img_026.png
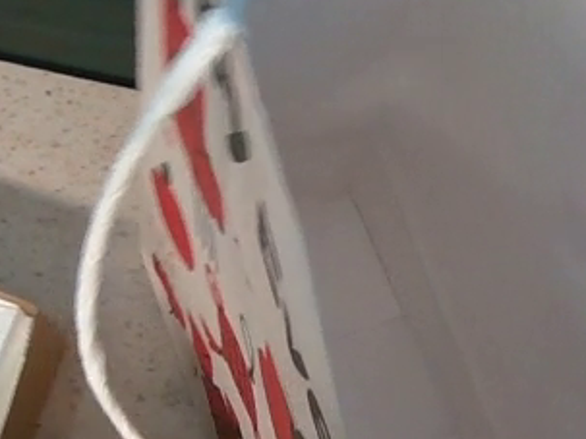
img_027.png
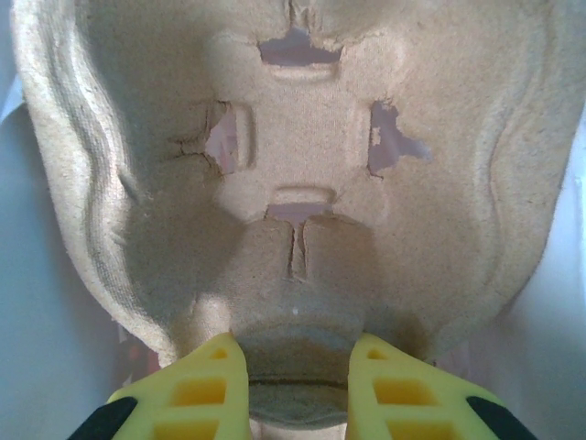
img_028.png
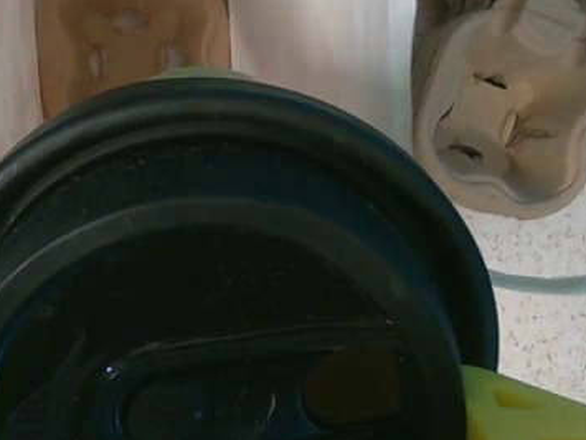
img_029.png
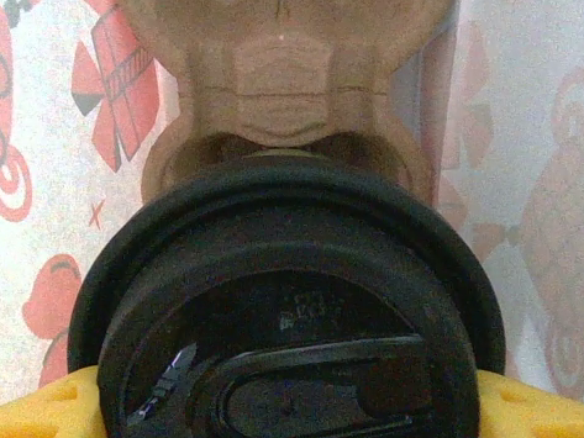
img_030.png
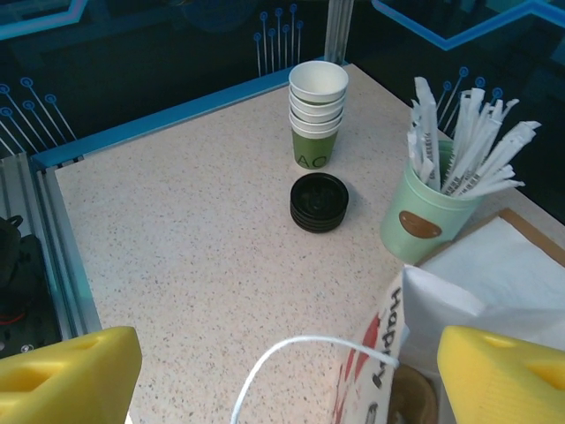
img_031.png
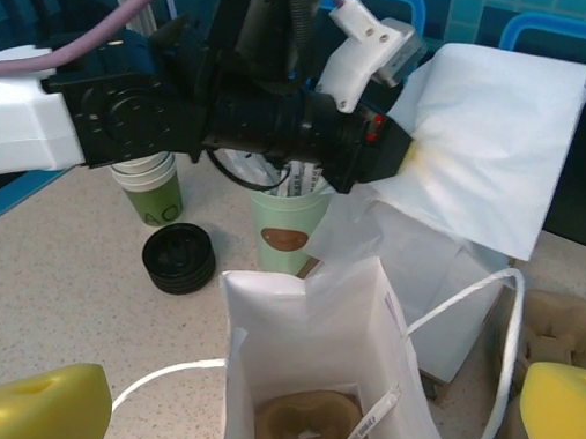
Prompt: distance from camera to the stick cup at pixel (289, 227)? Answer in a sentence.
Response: The z-distance from the camera to the stick cup at pixel (289, 227) is 53.6cm.

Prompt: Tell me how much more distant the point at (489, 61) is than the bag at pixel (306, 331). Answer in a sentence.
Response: Taking the bag at pixel (306, 331) as the reference, the point at (489, 61) is farther away by 6.8cm.

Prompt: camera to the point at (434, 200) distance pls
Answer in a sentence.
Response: The range from the camera to the point at (434, 200) is 39.3cm.

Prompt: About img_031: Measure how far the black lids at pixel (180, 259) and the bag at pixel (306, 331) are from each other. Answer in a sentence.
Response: A straight line from the black lids at pixel (180, 259) to the bag at pixel (306, 331) would be 30.7cm long.

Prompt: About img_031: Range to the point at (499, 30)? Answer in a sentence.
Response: Relative to the camera, the point at (499, 30) sits at a depth of 53.2cm.

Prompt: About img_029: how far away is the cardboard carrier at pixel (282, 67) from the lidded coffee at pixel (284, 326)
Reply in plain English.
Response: Straight-line distance, the lidded coffee at pixel (284, 326) to the cardboard carrier at pixel (282, 67): 11.0cm.

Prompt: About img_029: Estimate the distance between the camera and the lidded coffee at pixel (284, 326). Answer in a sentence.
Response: The camera is separated from the lidded coffee at pixel (284, 326) by 7.7cm.

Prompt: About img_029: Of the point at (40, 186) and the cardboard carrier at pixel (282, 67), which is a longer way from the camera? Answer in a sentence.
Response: As for the point at (40, 186) and the cardboard carrier at pixel (282, 67), the farther away is the cardboard carrier at pixel (282, 67).

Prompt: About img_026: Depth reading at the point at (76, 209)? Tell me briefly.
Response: Measured from the camera, the point at (76, 209) is 38.3cm away.

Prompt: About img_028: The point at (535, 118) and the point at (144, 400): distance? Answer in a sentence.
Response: distance from the point at (535, 118) to the point at (144, 400) is roughly 36.5cm

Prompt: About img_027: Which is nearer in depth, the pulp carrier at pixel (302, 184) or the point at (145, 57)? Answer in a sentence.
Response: Of the two, the pulp carrier at pixel (302, 184) and the point at (145, 57), the one nearest the camera is the point at (145, 57).

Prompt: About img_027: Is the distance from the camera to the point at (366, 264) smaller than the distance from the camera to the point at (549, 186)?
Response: No.

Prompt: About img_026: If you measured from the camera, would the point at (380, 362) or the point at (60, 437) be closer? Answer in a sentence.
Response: Of the point at (380, 362) and the point at (60, 437), the shallower in depth is the point at (380, 362).

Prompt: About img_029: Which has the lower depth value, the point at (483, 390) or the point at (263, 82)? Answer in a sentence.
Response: From the camera's viewpoint, the closer of the point at (483, 390) and the point at (263, 82) is the point at (483, 390).

